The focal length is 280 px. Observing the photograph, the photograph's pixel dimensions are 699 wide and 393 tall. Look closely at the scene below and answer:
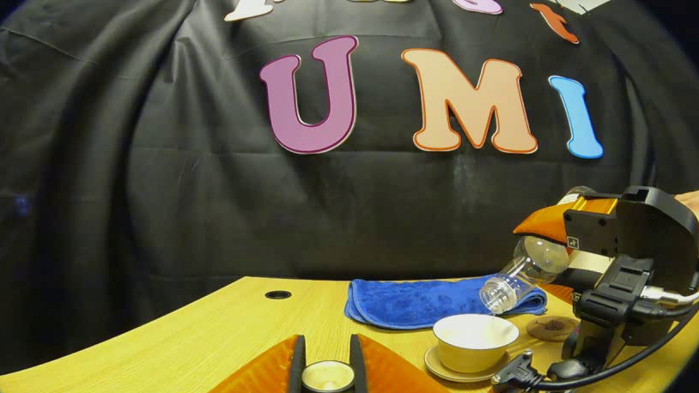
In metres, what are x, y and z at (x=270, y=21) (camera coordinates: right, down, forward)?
(-0.235, -0.644, 0.687)

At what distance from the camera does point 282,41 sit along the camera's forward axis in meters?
0.674

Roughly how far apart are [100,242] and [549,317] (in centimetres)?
86.2

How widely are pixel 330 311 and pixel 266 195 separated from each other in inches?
14.45

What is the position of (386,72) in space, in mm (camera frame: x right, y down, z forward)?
(98, -356, 626)

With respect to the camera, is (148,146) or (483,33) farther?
(483,33)

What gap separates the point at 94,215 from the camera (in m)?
0.398

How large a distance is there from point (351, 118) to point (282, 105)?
0.205 metres

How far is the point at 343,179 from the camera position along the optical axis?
63.6 cm

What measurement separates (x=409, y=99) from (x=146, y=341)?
2.356 feet

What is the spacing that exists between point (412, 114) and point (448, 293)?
44.8cm

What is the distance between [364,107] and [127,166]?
58.4 cm

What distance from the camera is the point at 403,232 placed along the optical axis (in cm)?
62.3

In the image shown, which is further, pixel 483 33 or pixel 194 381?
pixel 483 33

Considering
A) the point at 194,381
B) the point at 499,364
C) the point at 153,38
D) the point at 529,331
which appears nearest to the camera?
the point at 194,381

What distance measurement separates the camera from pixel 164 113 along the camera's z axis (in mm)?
556

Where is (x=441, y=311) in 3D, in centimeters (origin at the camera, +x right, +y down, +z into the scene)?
(13.8, 18.5, 35.1)

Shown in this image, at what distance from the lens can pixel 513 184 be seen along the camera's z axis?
58.3 cm

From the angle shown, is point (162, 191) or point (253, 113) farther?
point (253, 113)

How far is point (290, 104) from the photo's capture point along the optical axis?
2.087 feet

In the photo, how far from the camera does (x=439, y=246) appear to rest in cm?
61.5

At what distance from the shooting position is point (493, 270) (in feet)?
1.974

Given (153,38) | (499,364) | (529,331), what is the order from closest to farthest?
1. (499,364)
2. (529,331)
3. (153,38)
